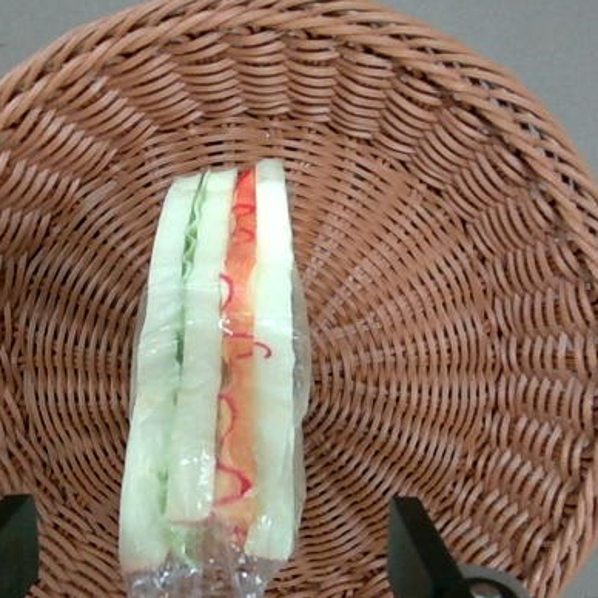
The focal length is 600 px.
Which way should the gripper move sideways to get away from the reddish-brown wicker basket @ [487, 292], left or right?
left

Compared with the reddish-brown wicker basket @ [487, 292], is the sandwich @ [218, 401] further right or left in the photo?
left

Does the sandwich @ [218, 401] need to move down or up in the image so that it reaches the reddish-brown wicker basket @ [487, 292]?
up

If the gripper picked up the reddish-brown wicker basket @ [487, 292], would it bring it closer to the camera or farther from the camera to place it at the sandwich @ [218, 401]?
closer

